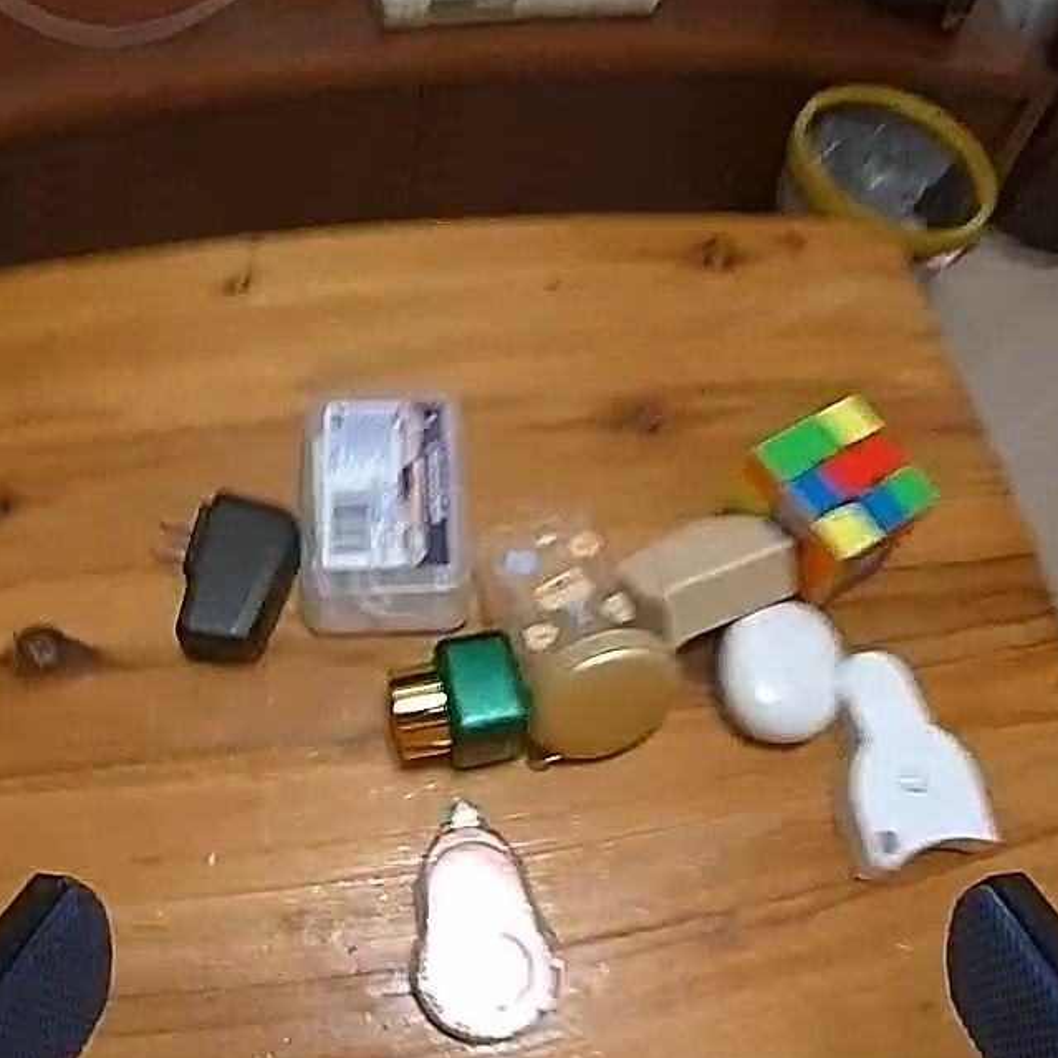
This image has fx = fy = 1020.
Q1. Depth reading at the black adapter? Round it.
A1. about 34 cm

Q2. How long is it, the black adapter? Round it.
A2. about 6 cm

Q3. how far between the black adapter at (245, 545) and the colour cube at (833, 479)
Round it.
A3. about 21 cm

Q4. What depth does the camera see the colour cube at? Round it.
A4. about 35 cm

